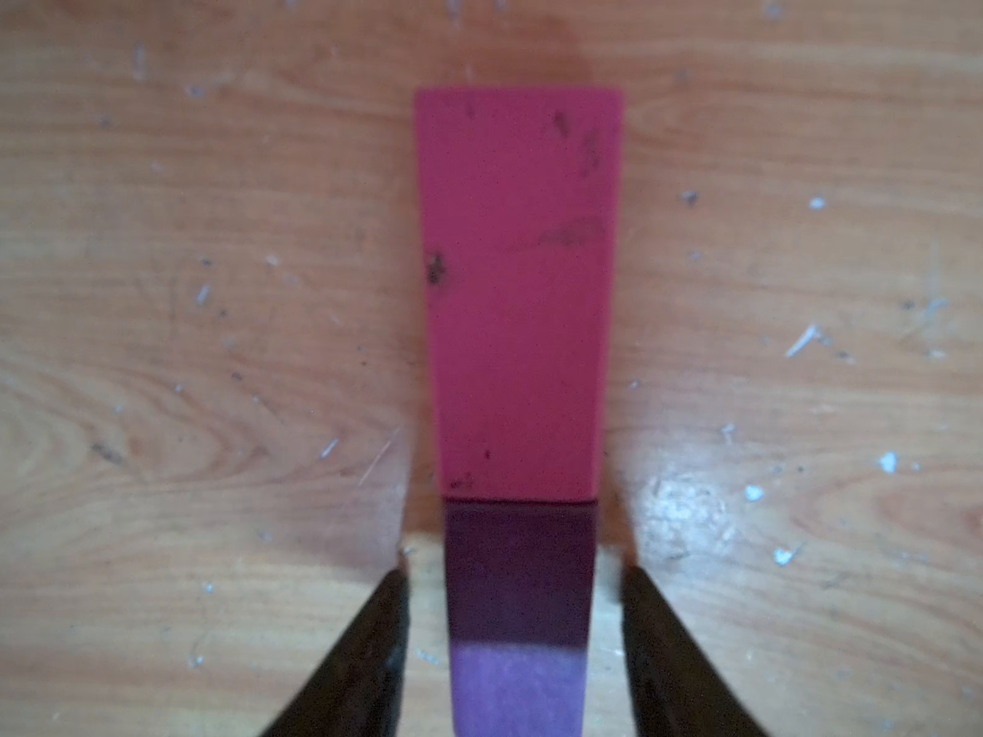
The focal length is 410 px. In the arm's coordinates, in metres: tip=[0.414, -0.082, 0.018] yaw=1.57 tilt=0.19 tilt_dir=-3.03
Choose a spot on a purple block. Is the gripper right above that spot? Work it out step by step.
Purple block: at (518, 612)
Where the gripper would land: (515, 589)
Offset right in the image ~ 0.001 m
Offset up in the image ~ 0.009 m (as if seen from straight overhead; perspective puts the point's pixel below the landing spot)
Image right, in the arm's axes = (cos(yaw), sin(yaw)) = (cos(1.57), sin(1.57)) = (0.001, 1.000)
Image up, in the arm's axes = (-sin(yaw), cos(yaw)) = (-1.000, 0.001)
Move = offset right * image right + offset up * image up = 0.001 * (0.001, 1.000) + 0.009 * (-1.000, 0.001) = (-0.009, 0.001) m
Goal = tip + move = (0.414, -0.082) + (-0.009, 0.001) = (0.405, -0.081) m
Length of the move = sqrt((-0.009)**2 + 0.001**2) = 0.009 m
Lined up (within 0.02 m)? 0.009 < 0.02, so yes
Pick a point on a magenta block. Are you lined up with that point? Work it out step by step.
Magenta block: at (518, 287)
Where the gripper would land: (515, 589)
Offset right in the image ~ 0.001 m
Offset up in the image ~ 0.067 m
Image right, in the arm's axes = (cos(yaw), sin(yaw)) = (cos(1.57), sin(1.57)) = (0.001, 1.000)
Image up, in the arm's axes = (-sin(yaw), cos(yaw)) = (-1.000, 0.001)
Move = offset right * image right + offset up * image up = 0.001 * (0.001, 1.000) + 0.067 * (-1.000, 0.001) = (-0.067, 0.001) m
Goal = tip + move = (0.414, -0.082) + (-0.067, 0.001) = (0.347, -0.081) m
Length of the move = sqrt((-0.067)**2 + 0.001**2) = 0.067 m
Lined up (within 0.02 m)? 0.067 >= 0.02, so no
